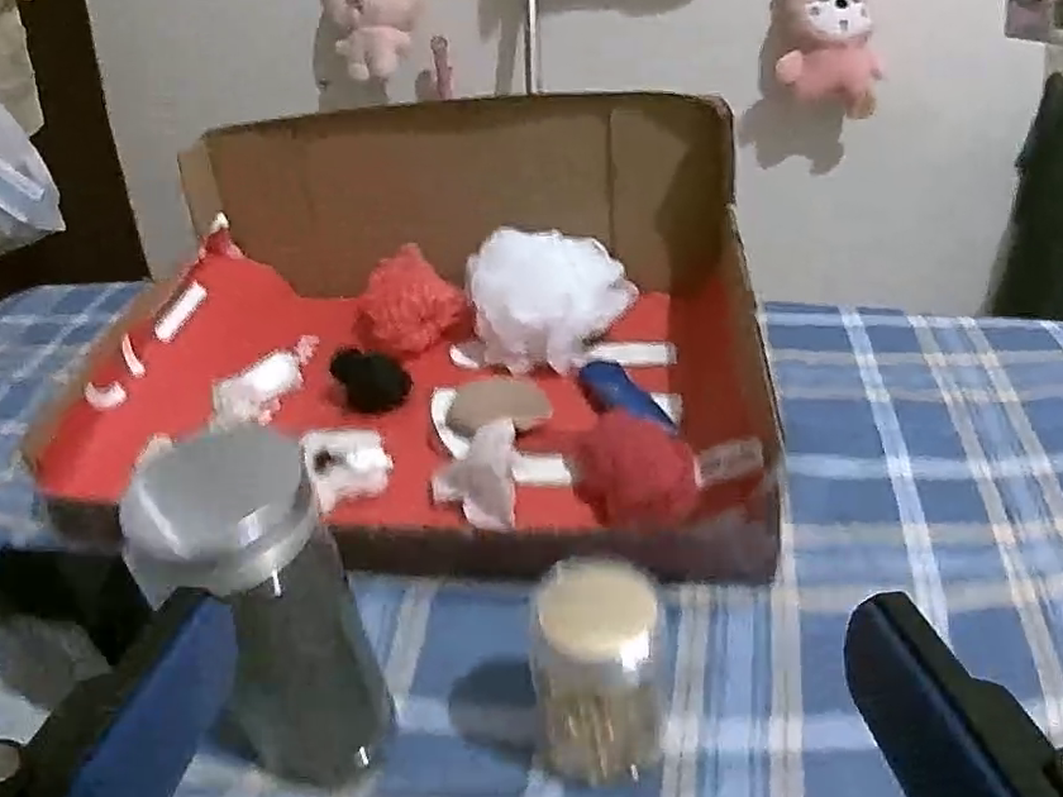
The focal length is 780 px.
the cardboard box located at (320, 197) camera distance: 52 cm.
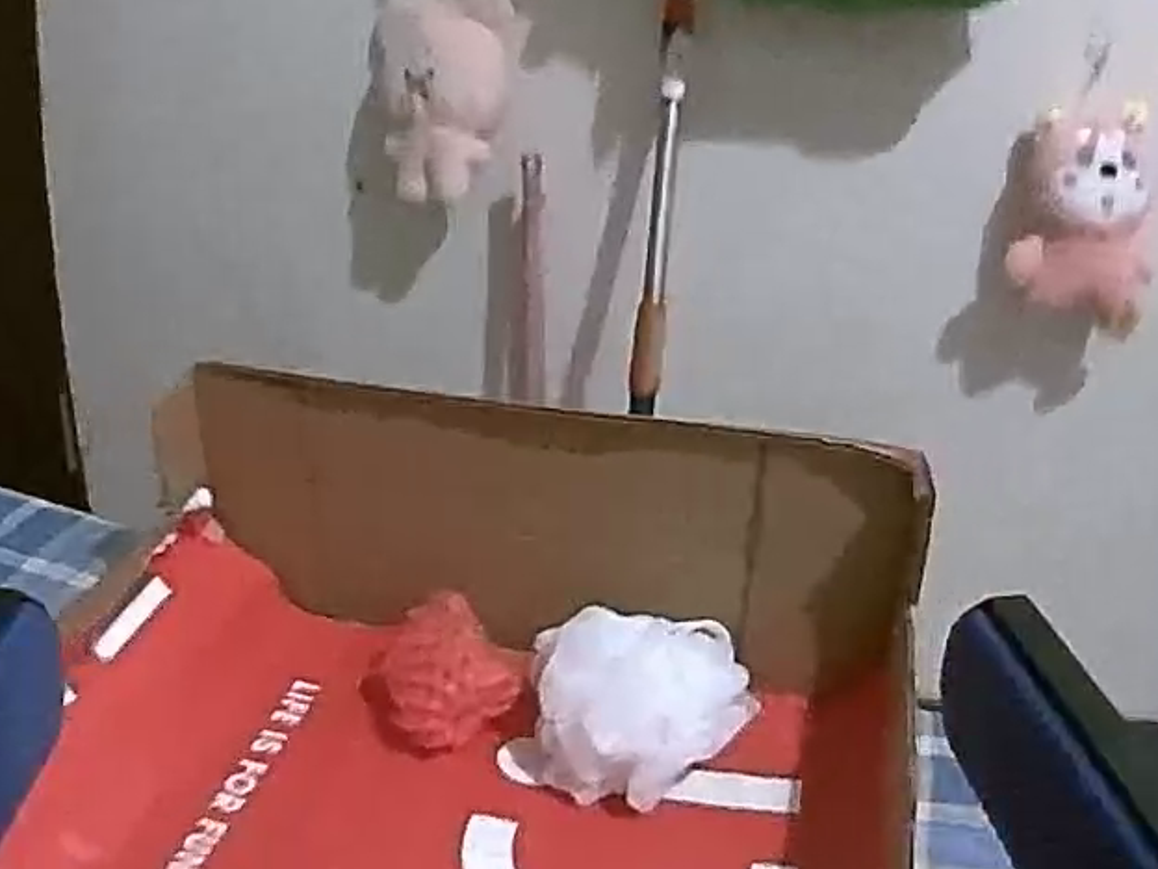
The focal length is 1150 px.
the red pouf located at (448, 680) camera distance: 48 cm.
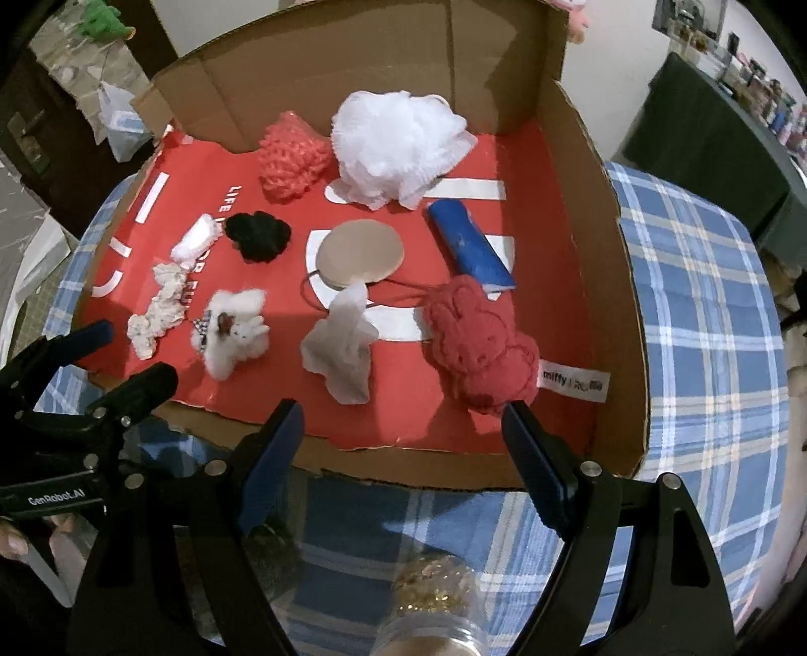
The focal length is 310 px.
the black pompom located at (258, 235) camera distance: 18 cm.
